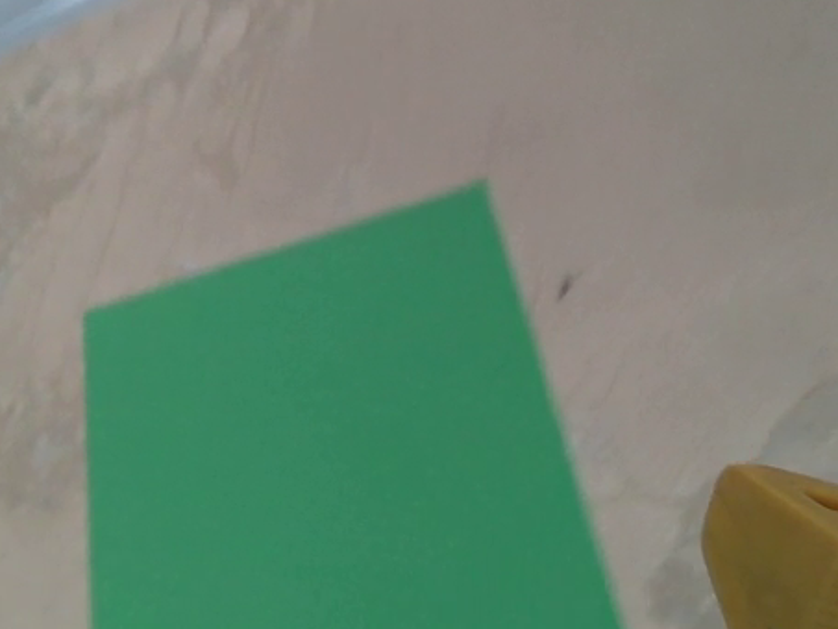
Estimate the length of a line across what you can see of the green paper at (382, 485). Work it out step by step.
Actual span ≈ 19.3 cm
Edges: (90, 574), (557, 432)
Span in the image = √((557 − 90)² + (574 − 432)²) = 488 px
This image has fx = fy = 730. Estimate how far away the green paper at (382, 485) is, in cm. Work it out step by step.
Depth = focal length × actual span ÷ span in the image = 730 × 19.3 ÷ 488 = 28.9 cm
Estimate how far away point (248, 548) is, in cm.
27.5
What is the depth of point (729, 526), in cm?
8.9
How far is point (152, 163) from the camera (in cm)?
36.5
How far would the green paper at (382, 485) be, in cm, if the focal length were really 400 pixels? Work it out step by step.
Depth = focal length × actual span ÷ span in the image = 400 × 19.3 ÷ 488 = 15.8 cm
